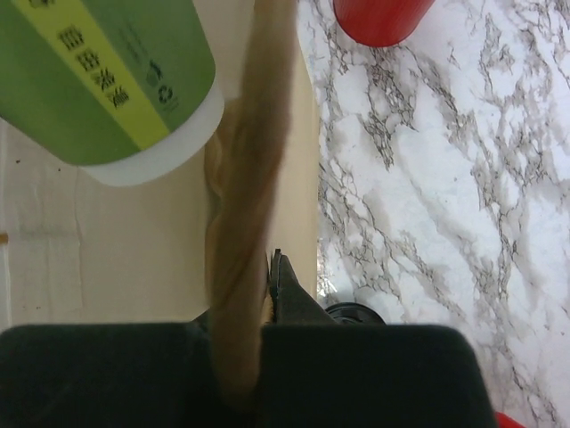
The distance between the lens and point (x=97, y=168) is 112 millimetres.
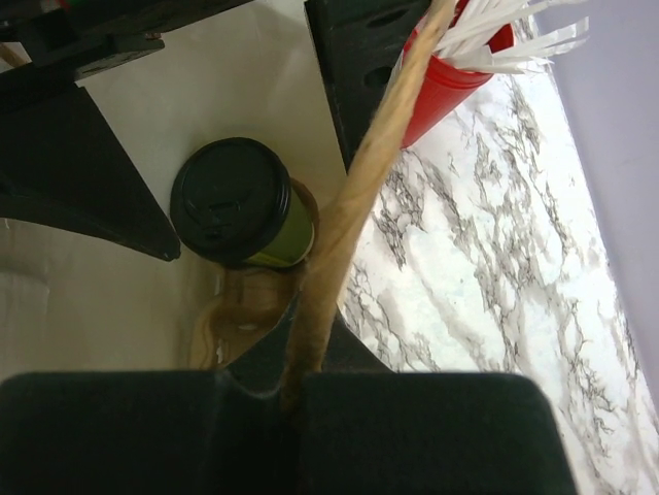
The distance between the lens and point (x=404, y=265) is 461 millimetres.
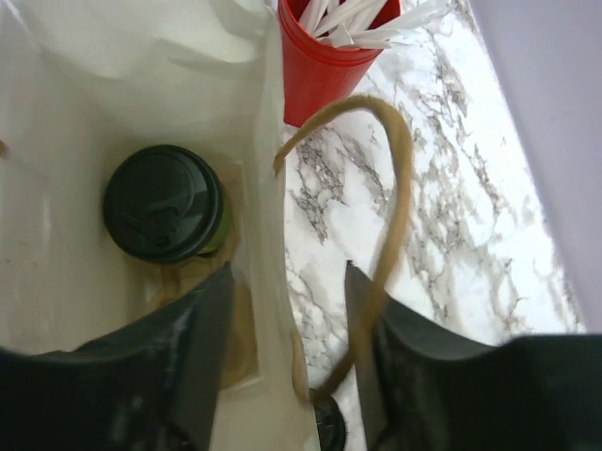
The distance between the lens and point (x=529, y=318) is 488 millimetres.
